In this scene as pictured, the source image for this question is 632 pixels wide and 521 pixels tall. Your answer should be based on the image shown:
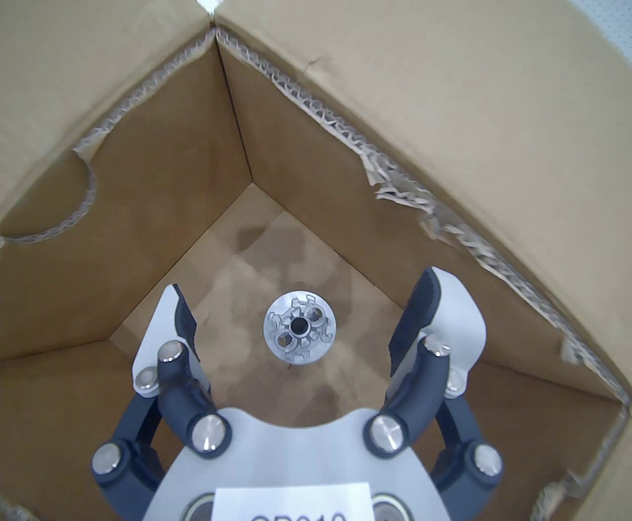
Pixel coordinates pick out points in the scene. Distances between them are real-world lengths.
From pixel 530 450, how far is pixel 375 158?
0.201m

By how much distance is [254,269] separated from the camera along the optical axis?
24.5cm

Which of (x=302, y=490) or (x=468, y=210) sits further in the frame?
(x=468, y=210)

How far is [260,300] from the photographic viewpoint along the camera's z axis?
24.2cm

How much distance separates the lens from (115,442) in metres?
0.062

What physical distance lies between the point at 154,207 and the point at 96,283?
6.8 centimetres

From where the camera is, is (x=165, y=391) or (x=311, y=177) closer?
(x=165, y=391)

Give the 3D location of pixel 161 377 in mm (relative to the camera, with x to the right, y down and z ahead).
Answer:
(-49, 37, 74)

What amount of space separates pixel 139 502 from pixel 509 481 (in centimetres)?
20.0

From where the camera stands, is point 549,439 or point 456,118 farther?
point 549,439

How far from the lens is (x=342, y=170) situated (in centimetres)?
13.1

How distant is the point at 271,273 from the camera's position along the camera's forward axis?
9.69 inches

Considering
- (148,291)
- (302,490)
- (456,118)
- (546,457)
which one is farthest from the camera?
(148,291)

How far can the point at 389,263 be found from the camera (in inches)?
7.35

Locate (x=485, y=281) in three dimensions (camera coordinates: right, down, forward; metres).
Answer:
(0.087, 0.011, 0.120)

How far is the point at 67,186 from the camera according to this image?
10.1 centimetres

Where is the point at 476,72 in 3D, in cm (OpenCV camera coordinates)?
(7.5, -8.8, 10.3)

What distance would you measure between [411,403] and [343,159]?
109mm

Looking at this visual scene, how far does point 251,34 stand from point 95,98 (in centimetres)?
7.6

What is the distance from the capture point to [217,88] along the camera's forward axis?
0.129 meters

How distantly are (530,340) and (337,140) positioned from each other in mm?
154

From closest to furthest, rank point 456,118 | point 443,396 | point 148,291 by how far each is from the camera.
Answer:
point 443,396 < point 456,118 < point 148,291

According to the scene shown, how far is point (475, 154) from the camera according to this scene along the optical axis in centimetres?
10.3
